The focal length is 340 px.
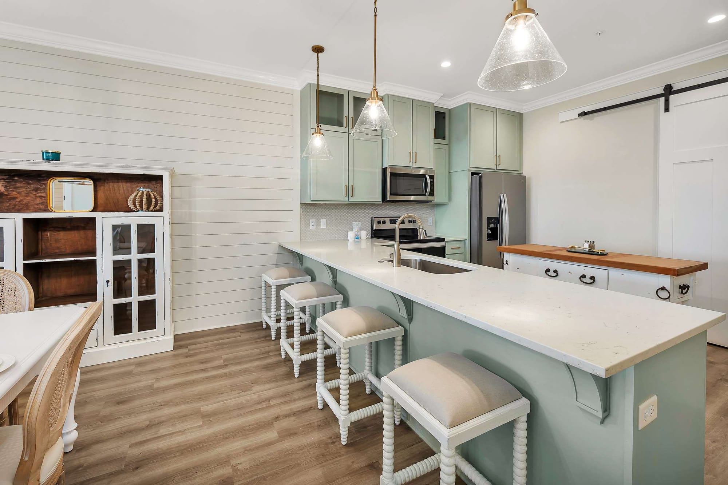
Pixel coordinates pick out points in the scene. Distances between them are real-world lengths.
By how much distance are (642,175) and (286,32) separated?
12.4 feet

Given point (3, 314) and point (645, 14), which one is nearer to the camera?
point (3, 314)

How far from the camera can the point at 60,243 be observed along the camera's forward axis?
2.92 metres

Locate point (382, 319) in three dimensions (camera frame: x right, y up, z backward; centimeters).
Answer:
(10, -43, -193)

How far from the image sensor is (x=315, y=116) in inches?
146

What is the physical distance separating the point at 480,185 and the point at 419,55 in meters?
1.71

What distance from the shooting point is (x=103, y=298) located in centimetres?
277

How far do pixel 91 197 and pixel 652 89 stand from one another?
211 inches

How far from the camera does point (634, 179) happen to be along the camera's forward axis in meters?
3.66

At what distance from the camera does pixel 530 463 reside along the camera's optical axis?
1.27m

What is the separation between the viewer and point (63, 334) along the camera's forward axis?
1420mm

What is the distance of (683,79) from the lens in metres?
3.28

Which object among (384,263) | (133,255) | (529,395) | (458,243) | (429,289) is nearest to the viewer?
(529,395)

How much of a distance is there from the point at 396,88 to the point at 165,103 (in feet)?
7.90

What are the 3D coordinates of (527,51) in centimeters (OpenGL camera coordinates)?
(58, 68, -123)

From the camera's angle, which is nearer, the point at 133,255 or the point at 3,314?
the point at 3,314

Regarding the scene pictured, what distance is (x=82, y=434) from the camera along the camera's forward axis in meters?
1.93

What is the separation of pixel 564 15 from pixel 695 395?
2.65 m

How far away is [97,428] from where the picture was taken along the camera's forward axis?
1.98 m

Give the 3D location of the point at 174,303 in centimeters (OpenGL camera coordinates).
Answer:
(-188, -61, -341)

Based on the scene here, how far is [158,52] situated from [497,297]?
3.57 meters

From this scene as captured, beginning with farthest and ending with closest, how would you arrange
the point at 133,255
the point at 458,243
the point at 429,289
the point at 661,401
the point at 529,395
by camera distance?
the point at 458,243
the point at 133,255
the point at 429,289
the point at 529,395
the point at 661,401
